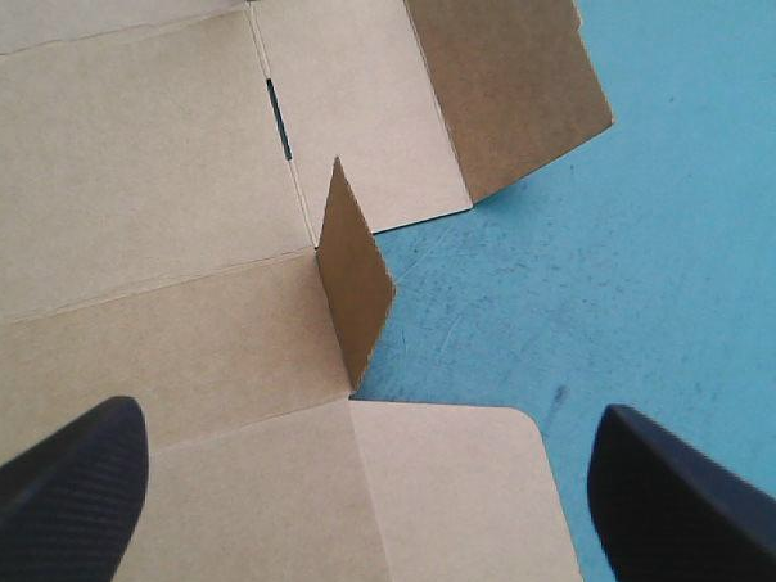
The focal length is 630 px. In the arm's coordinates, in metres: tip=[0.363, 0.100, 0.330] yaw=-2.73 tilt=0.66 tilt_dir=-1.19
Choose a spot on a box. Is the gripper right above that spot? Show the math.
Box: at (122, 193)
Where the gripper would land: (350, 464)
Offset right in the picture ≈ -0.146 m
Offset up in the picture ≈ 0.159 m
Picture right, in the arm's axes = (cos(yaw), sin(yaw)) = (cos(-2.73), sin(-2.73)) = (-0.916, -0.400)
Picture up, in the arm's axes = (-sin(yaw), cos(yaw)) = (0.400, -0.916)
Move = offset right * picture right + offset up * picture up = -0.146 * (-0.916, -0.400) + 0.159 * (0.400, -0.916) = (0.197, -0.087) m
New position = tip + move = (0.363, 0.100) + (0.197, -0.087) = (0.560, 0.013) m
Length of the move = sqrt(0.197^2 + (-0.087)^2) = 0.215 m
Lined up (within 0.02 m)? 0.215 >= 0.02, so no
